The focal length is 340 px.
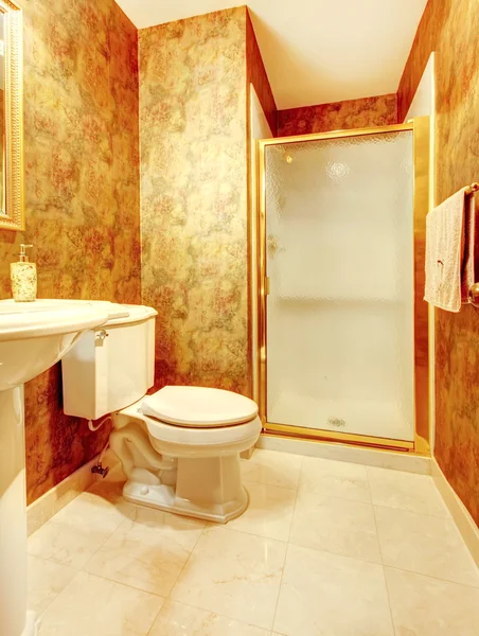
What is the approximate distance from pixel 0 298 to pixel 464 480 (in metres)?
1.76

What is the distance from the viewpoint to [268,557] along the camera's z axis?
115 centimetres

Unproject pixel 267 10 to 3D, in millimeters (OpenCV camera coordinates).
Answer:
(143, -1567, 1749)

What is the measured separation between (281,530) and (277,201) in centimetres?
159

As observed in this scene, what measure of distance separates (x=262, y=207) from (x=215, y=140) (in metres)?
0.42

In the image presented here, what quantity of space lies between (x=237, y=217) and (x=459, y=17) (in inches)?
44.6

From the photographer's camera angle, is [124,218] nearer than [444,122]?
No

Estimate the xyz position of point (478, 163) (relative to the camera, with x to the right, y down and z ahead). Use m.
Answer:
(0.79, -0.51, 1.13)

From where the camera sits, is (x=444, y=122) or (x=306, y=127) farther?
(x=306, y=127)

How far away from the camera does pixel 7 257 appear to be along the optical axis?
116 cm

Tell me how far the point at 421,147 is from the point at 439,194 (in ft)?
0.92

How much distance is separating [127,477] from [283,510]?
68 cm

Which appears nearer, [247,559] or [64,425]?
[247,559]

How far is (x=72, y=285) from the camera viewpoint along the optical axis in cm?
145

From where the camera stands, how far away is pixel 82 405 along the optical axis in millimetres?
1327

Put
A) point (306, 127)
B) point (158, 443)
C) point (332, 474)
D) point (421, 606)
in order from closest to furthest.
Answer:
point (421, 606)
point (158, 443)
point (332, 474)
point (306, 127)

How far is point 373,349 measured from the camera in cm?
187

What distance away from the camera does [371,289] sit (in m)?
1.84

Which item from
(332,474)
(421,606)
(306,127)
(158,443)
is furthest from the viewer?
(306,127)

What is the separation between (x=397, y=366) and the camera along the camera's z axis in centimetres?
180

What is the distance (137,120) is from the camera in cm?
189

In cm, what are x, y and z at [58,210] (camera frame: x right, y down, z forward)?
(-72, -43, 137)

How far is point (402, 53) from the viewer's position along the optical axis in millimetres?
2072
